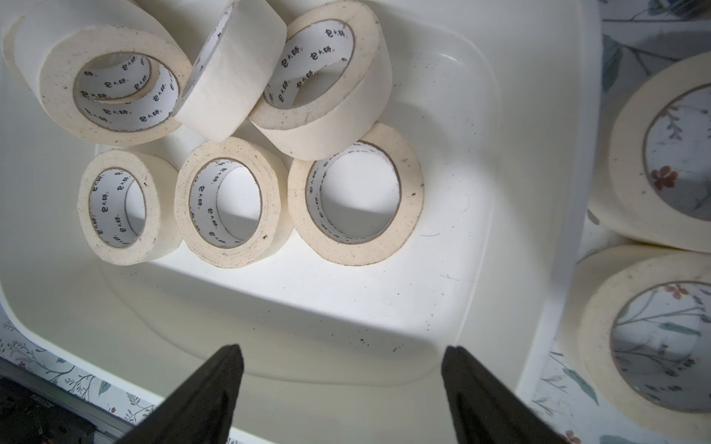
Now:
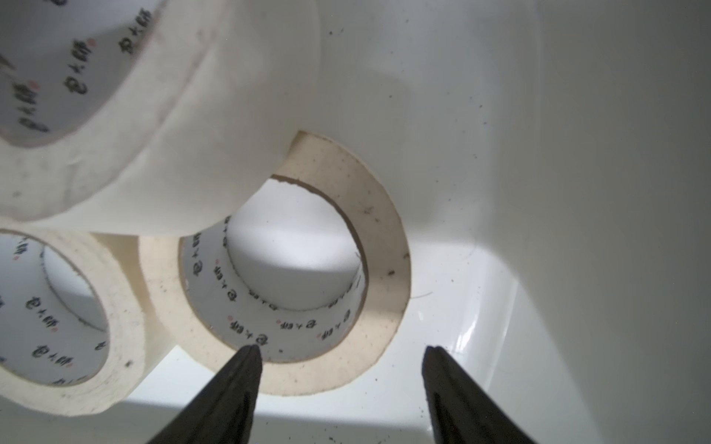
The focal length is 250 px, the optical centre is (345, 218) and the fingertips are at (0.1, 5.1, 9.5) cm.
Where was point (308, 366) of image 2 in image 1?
[362, 246]
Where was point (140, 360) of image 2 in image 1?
[271, 235]
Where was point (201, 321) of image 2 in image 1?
[309, 214]
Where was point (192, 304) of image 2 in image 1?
[307, 204]
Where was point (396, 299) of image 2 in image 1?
[414, 210]
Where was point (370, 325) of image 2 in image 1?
[399, 224]
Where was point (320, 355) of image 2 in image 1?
[370, 241]
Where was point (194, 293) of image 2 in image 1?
[308, 201]
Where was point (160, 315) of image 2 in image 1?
[289, 208]
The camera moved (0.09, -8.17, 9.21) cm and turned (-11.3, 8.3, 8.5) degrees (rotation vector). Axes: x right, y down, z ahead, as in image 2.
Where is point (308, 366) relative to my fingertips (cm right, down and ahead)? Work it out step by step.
In image 1: (362, 246)
Lens distortion: small
With the camera's turn undone = (362, 246) rotated by (11.3, -8.3, -8.5) degrees = (326, 196)
Disparity in y = 196 - 366 = -170 px
Pixels from centre = 196 - 218 = -22 px
Depth = (focal length * move down - pixels from centre * move ahead) / disparity = (250 * (-8.17) - (-22) * 9.21) / (-170) = (-2042.5 - (-202.62)) / (-170) = -1839.88 / (-170) = 10.8 cm
Right of the camera ~ -1.6 cm
Down from the camera ~ 6.0 cm
Offset = (right, down, depth) - fingertips = (-1.6, 6.0, 10.8) - (0.1, 5.1, 9.5) = (-1.7, 0.9, 1.3) cm
Is that point where the fingertips would close? maybe
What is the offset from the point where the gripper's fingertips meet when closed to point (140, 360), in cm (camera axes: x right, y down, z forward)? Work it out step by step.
In image 1: (271, 235)
Lens distortion: small
With the camera's turn undone = (271, 235) rotated by (11.3, -8.3, -8.5) degrees = (229, 199)
Disparity in y = 199 - 360 = -161 px
Pixels from centre = 199 - 218 = -19 px
Depth = (focal length * move down - pixels from centre * move ahead) / disparity = (250 * (-8.17) - (-19) * 9.21) / (-161) = (-2042.5 - (-174.99)) / (-161) = -1867.51 / (-161) = 11.6 cm
Right of the camera ~ -9.5 cm
Down from the camera ~ 6.2 cm
Offset = (right, down, depth) - fingertips = (-9.5, 6.2, 11.6) - (0.1, 5.1, 9.5) = (-9.6, 1.1, 2.1) cm
Is that point where the fingertips would close? no
